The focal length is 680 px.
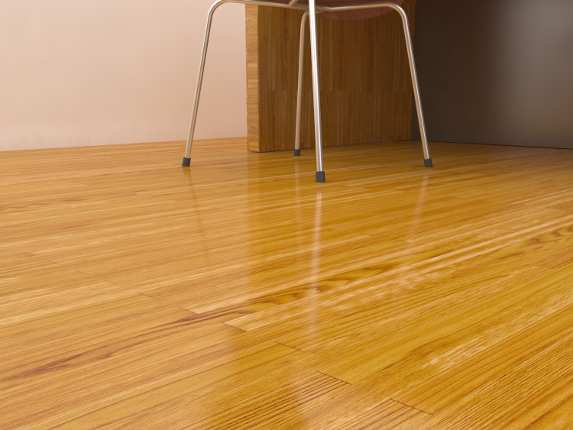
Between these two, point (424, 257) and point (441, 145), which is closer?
point (424, 257)

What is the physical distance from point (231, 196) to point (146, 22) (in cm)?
136

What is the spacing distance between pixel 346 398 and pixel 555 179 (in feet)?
3.44

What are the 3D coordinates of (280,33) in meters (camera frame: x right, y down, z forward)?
(-0.02, -0.50, 1.87)

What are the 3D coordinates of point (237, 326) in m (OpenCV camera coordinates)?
(-0.03, 0.08, 0.47)

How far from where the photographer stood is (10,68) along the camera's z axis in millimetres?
1941

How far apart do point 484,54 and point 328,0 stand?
87 centimetres

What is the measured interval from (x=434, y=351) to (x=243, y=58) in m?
2.24

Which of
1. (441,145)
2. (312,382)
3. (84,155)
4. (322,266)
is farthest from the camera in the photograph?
(441,145)

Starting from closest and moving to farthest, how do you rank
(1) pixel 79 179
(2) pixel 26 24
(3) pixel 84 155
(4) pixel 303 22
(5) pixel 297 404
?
(5) pixel 297 404
(1) pixel 79 179
(4) pixel 303 22
(3) pixel 84 155
(2) pixel 26 24

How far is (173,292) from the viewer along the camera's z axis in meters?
0.55

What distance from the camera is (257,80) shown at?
1837 millimetres

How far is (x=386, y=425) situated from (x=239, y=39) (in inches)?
91.7

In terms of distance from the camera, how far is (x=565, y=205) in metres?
0.98

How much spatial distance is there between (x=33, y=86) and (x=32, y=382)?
5.85 ft

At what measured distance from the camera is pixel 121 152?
1902 millimetres

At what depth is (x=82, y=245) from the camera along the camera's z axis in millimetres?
728

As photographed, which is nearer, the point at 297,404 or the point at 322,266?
the point at 297,404

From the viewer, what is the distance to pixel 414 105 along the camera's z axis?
235 centimetres

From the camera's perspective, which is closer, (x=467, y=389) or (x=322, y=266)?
(x=467, y=389)

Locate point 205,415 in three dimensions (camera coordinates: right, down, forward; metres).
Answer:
(-0.04, 0.10, 0.34)

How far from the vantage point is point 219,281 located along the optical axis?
1.92ft

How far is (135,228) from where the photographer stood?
0.82 m
